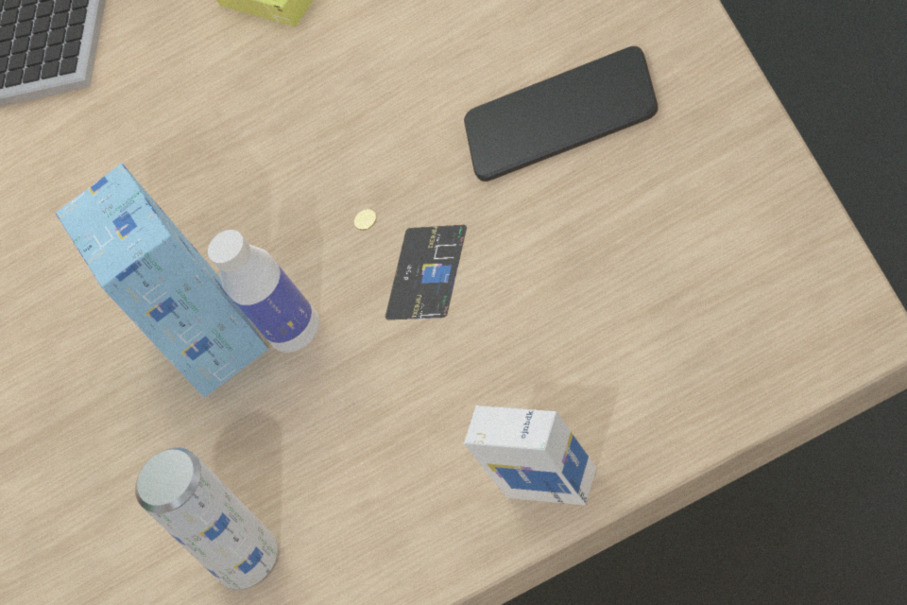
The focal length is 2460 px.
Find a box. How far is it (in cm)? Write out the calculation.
Pixel: (161, 280)
Opposite edges: (83, 192), (237, 371)
Span in pixels = sqrt((237 - 83)^2 + (371 - 192)^2) = 236 px
Real span ≈ 19.1 cm
Depth = focal length * real span / span in pixels = 2460 * 19.1 / 236 = 199.1 cm
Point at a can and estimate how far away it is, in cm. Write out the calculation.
Pixel: (206, 518)
Opposite edges: (182, 544), (232, 493)
Span in pixels = sqrt((232 - 182)^2 + (544 - 493)^2) = 71 px
Real span ≈ 5.2 cm
Depth = focal length * real span / span in pixels = 2460 * 5.2 / 71 = 180.2 cm
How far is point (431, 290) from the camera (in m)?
1.931
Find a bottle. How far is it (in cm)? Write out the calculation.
Pixel: (264, 292)
Opposite edges: (240, 307), (284, 271)
Span in pixels = sqrt((284 - 240)^2 + (307 - 271)^2) = 57 px
Real span ≈ 4.4 cm
Depth = focal length * real span / span in pixels = 2460 * 4.4 / 57 = 189.9 cm
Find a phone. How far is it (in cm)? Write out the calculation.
Pixel: (560, 113)
Opposite edges: (470, 148), (650, 78)
Span in pixels = sqrt((650 - 470)^2 + (148 - 78)^2) = 193 px
Real span ≈ 15.6 cm
Depth = focal length * real span / span in pixels = 2460 * 15.6 / 193 = 198.8 cm
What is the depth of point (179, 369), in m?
1.930
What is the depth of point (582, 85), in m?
1.974
